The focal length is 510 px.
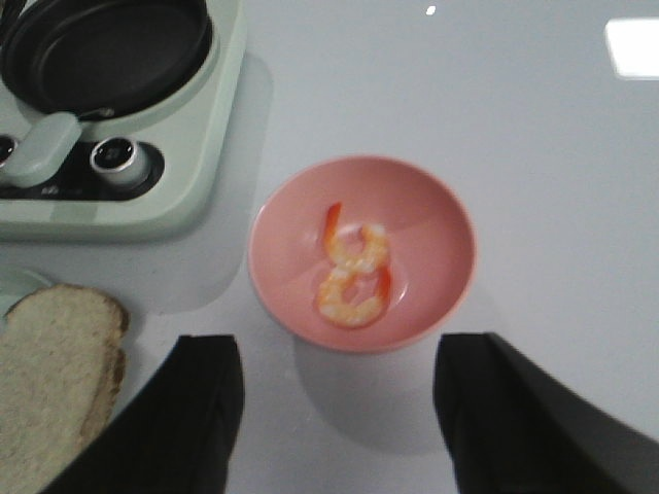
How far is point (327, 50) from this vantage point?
18.66 inches

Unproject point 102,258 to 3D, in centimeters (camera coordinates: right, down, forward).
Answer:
(-17.0, 1.8, 38.7)

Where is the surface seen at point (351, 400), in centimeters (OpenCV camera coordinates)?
(1.6, 10.3, 31.6)

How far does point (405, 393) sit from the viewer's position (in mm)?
315

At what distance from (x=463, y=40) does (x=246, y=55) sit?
201 millimetres

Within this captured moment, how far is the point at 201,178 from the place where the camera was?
1.133 feet

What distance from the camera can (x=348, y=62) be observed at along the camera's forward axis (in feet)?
1.520

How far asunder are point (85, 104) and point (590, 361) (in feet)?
1.247

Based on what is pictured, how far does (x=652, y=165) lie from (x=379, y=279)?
221mm

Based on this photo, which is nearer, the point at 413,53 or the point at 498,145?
the point at 498,145

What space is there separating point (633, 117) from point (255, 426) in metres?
0.361

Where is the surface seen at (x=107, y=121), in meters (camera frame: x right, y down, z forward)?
(-0.160, -0.083, 0.373)

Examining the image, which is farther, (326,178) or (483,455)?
(326,178)

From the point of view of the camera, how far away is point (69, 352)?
31.4cm

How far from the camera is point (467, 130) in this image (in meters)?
0.409

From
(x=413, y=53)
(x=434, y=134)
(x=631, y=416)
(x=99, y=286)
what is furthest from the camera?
(x=413, y=53)

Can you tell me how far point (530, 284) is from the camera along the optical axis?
339 mm

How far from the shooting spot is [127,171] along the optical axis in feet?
1.078

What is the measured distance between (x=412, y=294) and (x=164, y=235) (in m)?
0.175

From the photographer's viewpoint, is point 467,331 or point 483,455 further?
point 467,331

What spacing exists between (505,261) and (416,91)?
173mm

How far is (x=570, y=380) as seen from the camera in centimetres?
30.7

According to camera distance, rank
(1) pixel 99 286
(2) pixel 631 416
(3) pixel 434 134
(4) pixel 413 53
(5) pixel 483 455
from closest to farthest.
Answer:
1. (5) pixel 483 455
2. (2) pixel 631 416
3. (1) pixel 99 286
4. (3) pixel 434 134
5. (4) pixel 413 53
